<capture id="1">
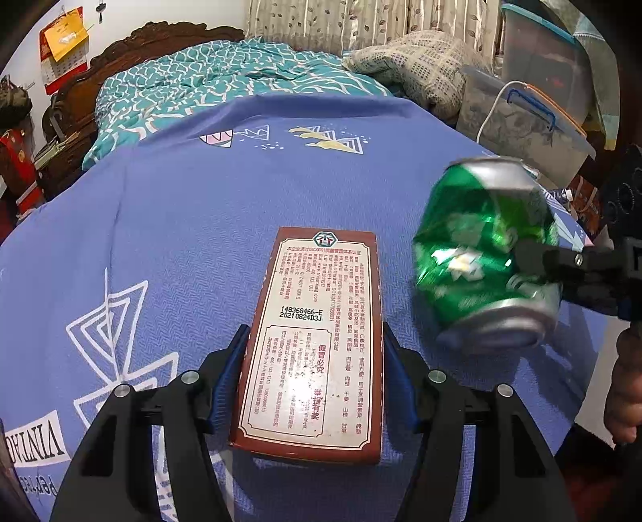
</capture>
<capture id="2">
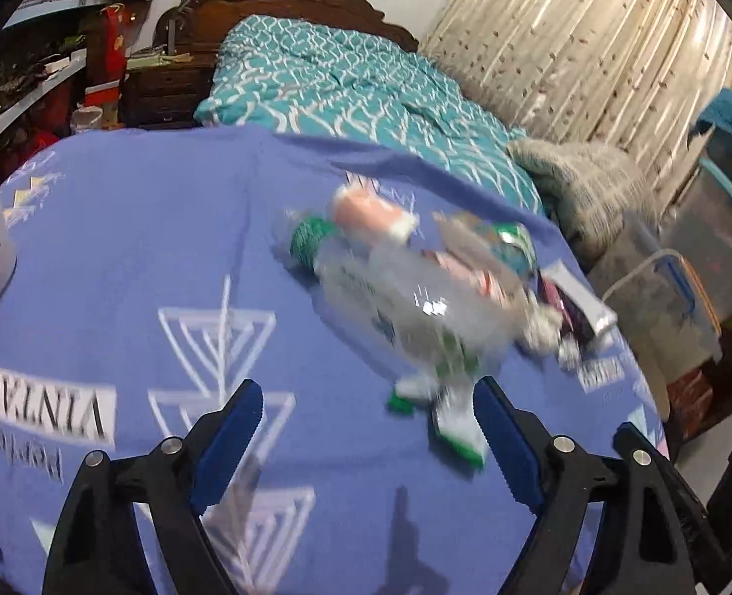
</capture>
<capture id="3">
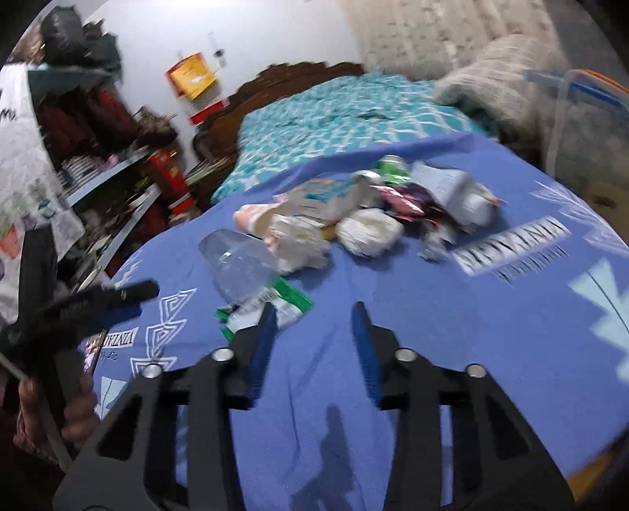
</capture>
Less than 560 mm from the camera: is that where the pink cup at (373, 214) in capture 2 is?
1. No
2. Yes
2.
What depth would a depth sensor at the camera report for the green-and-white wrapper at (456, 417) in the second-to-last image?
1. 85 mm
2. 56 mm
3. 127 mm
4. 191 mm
4.
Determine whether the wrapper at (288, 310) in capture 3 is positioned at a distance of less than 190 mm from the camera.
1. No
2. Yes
1.
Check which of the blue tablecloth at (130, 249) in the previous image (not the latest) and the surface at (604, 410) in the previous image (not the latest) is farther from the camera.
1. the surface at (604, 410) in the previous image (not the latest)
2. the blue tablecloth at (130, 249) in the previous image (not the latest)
1.
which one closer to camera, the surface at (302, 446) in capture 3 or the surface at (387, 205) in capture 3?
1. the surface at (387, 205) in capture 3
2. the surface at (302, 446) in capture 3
2.
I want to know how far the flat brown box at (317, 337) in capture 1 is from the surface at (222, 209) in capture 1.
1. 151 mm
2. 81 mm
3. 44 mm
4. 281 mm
1.
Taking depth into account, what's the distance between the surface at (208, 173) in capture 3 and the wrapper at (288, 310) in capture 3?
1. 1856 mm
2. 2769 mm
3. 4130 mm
1.
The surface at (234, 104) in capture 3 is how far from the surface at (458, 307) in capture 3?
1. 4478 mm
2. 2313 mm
2.
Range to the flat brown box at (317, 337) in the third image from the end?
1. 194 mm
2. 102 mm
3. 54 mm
2.
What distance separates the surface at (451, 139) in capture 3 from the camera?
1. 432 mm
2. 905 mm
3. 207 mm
1.
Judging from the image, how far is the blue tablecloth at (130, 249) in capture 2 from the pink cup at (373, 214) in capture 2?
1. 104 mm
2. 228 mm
2.
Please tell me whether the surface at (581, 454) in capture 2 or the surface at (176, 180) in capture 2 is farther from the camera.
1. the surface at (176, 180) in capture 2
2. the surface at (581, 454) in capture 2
1.
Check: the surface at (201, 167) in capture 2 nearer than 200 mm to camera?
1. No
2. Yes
1.
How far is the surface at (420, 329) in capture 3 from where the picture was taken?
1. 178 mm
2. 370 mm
1.
